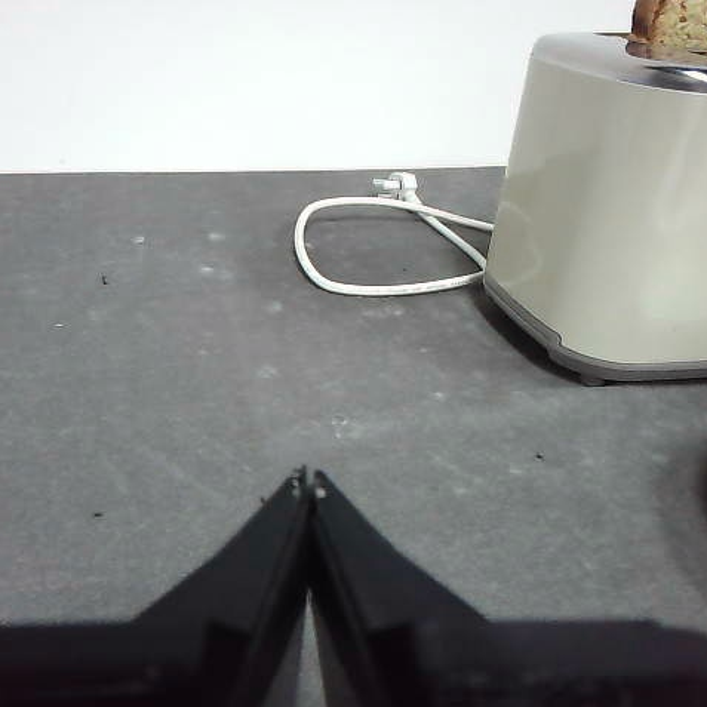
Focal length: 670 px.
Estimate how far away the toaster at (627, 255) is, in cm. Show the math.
Actual size ≈ 19.7 cm
Endpoints: (627, 37), (627, 380)
Size in the image = 380 − 37 = 343 px
Depth = focal length × actual size / size in the image = 670 × 19.7 / 343 = 38.5 cm
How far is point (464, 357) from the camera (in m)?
0.433
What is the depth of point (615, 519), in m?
0.313
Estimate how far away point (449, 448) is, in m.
0.351
